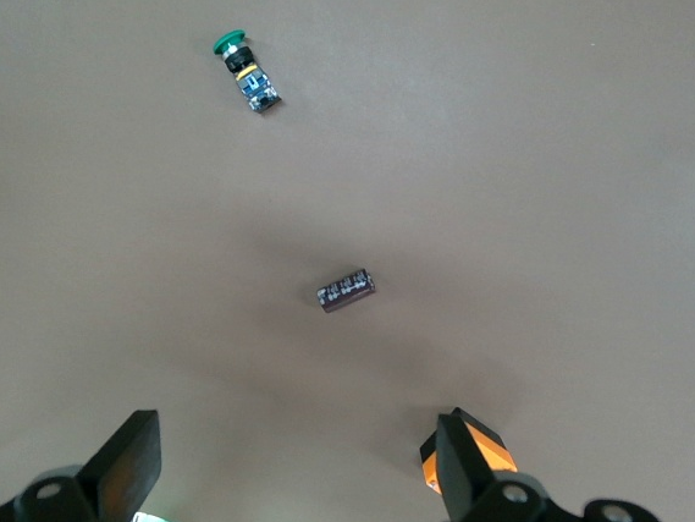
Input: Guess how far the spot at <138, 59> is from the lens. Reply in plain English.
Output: The depth is 0.50 m.
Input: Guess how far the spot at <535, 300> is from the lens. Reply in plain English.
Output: The depth is 0.55 m.
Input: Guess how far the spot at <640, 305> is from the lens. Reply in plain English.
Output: The depth is 0.55 m.
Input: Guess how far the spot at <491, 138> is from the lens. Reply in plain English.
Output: The depth is 0.51 m.
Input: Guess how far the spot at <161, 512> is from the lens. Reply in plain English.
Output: The depth is 0.63 m.
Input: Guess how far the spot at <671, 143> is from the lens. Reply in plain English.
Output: The depth is 0.51 m.
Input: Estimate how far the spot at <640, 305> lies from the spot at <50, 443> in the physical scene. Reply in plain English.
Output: Estimated: 0.76 m.
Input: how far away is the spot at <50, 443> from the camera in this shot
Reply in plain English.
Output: The depth is 0.61 m.
